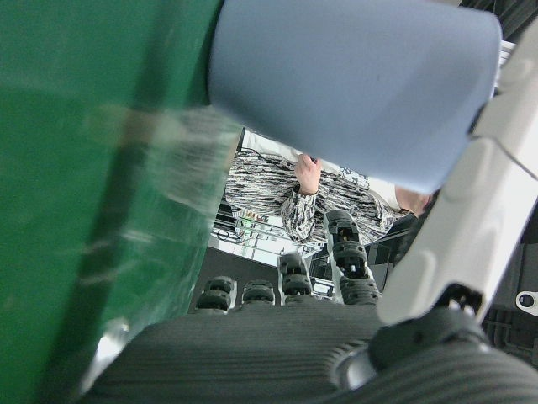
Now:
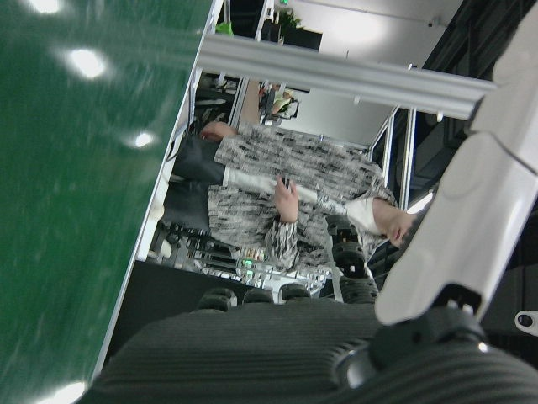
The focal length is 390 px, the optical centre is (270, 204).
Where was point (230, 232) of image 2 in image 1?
[246, 199]
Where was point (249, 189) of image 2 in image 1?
[269, 156]
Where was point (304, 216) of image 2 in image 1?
[324, 188]
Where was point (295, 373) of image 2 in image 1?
on the gripper
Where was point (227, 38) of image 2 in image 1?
out of view
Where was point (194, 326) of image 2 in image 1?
on the gripper
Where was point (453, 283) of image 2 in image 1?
on the gripper
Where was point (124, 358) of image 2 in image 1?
on the gripper
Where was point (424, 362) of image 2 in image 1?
on the gripper
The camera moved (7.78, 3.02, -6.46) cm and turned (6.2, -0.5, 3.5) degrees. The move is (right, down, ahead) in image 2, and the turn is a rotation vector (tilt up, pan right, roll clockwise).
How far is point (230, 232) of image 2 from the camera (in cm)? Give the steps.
In image 1: (246, 199)
Lens distortion: small
Corrected for the turn = (246, 199) rotated by (-6.2, 0.5, -3.5) degrees = (250, 243)
Disparity in x = 250 - 230 = 20 px
Pixels from centre = 250 - 270 = -20 px
Depth = (focal length * move right - pixels from centre * move ahead) / disparity = (390 * 7.78 - (-20) * (-6.46)) / 20 = (3034.2 - 129.2) / 20 = 2905 / 20 = 145.2 cm
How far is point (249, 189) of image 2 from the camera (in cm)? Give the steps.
In image 1: (269, 156)
Lens distortion: small
Corrected for the turn = (269, 156) rotated by (-6.2, 0.5, -3.5) degrees = (271, 198)
Disparity in x = 271 - 249 = 22 px
Pixels from centre = 271 - 270 = 1 px
Depth = (focal length * move right - pixels from centre * move ahead) / disparity = (390 * 7.78 - 1 * (-6.46)) / 22 = (3034.2 - (-6.46)) / 22 = 3040.66 / 22 = 138.2 cm
